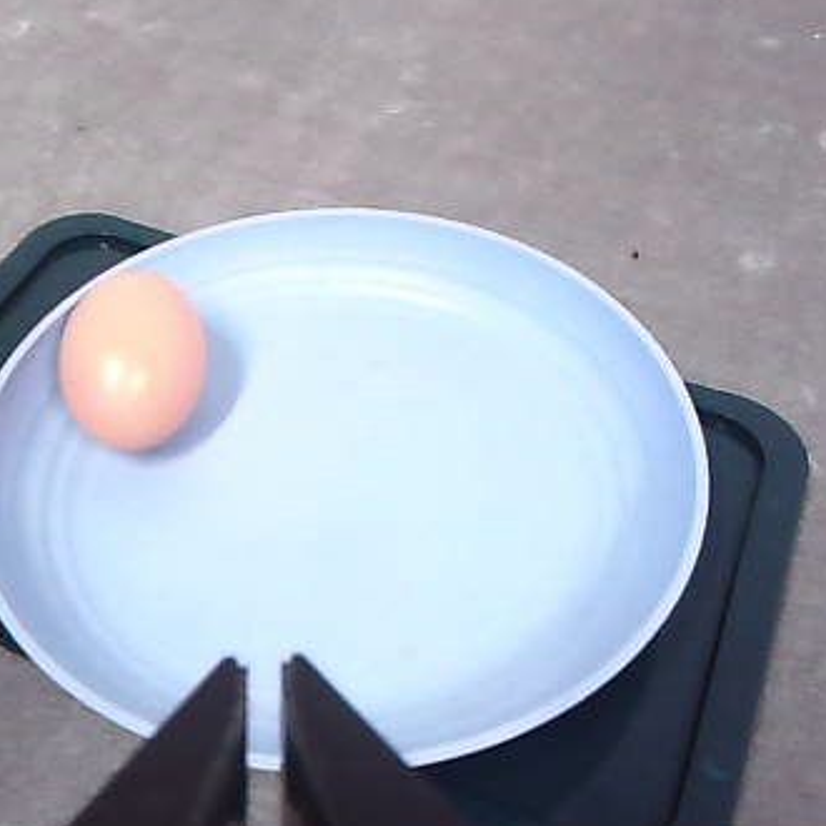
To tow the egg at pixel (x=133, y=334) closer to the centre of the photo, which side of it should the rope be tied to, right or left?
right
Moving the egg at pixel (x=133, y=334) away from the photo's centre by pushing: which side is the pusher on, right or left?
right
